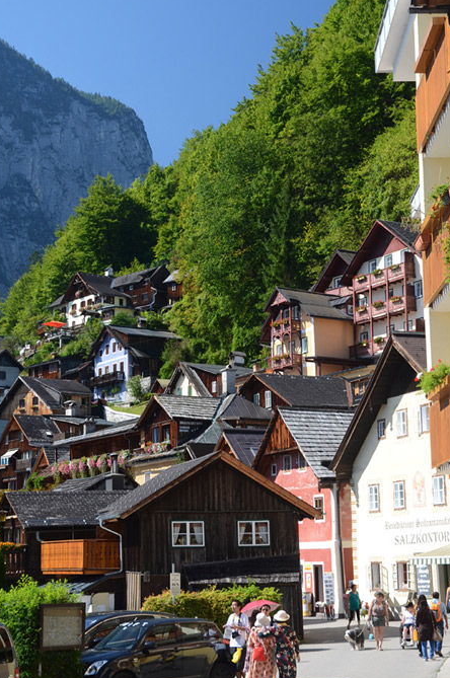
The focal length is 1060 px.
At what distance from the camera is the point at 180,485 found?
38881 millimetres

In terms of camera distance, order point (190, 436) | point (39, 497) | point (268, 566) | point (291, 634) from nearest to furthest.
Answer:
1. point (291, 634)
2. point (268, 566)
3. point (39, 497)
4. point (190, 436)

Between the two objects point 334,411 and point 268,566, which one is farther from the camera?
point 334,411

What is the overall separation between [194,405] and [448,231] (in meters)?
49.8

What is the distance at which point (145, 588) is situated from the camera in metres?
38.1

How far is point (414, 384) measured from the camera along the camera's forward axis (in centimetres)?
4089

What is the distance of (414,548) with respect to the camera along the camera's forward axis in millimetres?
40131

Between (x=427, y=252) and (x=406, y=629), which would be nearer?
(x=427, y=252)

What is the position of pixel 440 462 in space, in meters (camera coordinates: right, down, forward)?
(4.00, 2.30, 19.67)

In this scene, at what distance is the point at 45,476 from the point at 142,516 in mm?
37460

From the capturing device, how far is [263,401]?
64.1m

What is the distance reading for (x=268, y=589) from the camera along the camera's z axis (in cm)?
3245

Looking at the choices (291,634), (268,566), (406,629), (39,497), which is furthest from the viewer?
(39,497)

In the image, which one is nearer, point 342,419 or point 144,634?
point 144,634

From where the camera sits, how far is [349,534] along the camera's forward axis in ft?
146

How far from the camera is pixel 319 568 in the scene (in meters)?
45.6

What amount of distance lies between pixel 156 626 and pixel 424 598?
6.56m

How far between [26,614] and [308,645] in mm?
15512

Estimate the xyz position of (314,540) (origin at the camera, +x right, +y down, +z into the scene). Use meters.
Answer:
(3.88, 8.73, 45.85)

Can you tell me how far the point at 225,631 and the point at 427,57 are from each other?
13.4 m

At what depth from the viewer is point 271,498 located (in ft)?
131

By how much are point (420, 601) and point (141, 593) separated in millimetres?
15408

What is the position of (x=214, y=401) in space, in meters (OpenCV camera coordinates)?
(-0.69, 4.06, 68.37)
